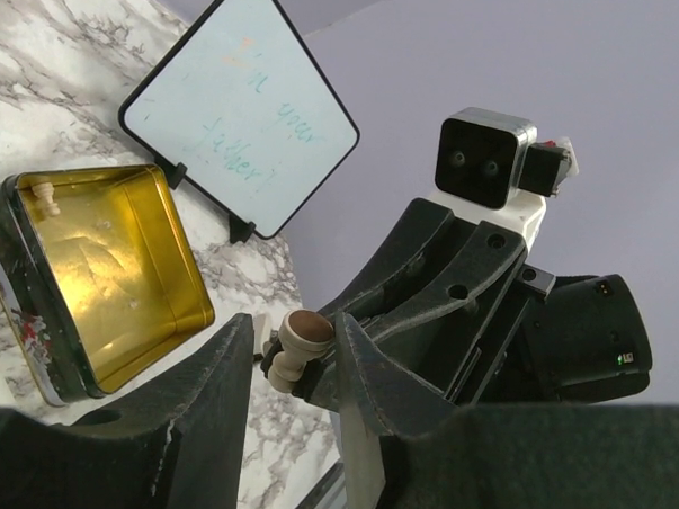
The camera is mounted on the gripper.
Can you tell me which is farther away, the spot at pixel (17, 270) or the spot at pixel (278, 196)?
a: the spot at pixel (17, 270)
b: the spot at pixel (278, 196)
b
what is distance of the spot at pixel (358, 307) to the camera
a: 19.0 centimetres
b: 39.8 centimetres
a
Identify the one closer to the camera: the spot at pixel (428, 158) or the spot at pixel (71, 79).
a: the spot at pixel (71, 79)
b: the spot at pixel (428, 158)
a
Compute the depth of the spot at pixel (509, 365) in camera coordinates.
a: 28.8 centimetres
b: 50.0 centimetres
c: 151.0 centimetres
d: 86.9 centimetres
a
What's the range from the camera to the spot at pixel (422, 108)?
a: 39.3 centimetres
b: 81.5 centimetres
b
